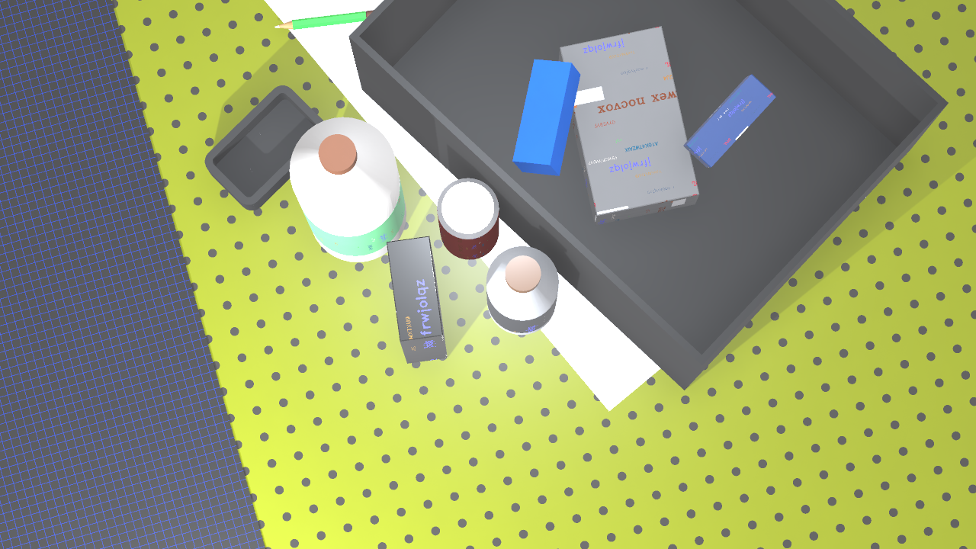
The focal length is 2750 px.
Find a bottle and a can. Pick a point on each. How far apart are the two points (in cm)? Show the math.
Bottle: at (348, 188), depth ≈ 221.3 cm
Can: at (468, 218), depth ≈ 234.8 cm
Gap across the image ≈ 9.8 cm
Depth gap = 234.8 − 221.3 = 13.5 cm
Distance = √(gap across the image² + depth gap²) = √(9.8² + 13.5²) = 16.7 cm
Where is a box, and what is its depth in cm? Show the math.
Pixel: (416, 300)
Opposite edges: (395, 302), (439, 296)
Apparent size = √((439 − 395)² + (302 − 296)²) = 44 px
Physical size ≈ 3.7 cm
Distance from the camera = focal length × physical size ÷ apparent size = 2750 × 3.7 ÷ 44 = 231.2 cm
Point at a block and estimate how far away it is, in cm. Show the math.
Pixel: (547, 117)
Opposite edges: (535, 172), (558, 61)
Apparent size = √((558 − 535)² + (172 − 61)²) = 113 px
Physical size ≈ 10.1 cm
Distance from the camera = focal length × physical size ÷ apparent size = 2750 × 10.1 ÷ 113 = 245.8 cm
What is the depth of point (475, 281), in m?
2.48
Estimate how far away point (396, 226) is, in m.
2.41
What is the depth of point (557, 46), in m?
2.50
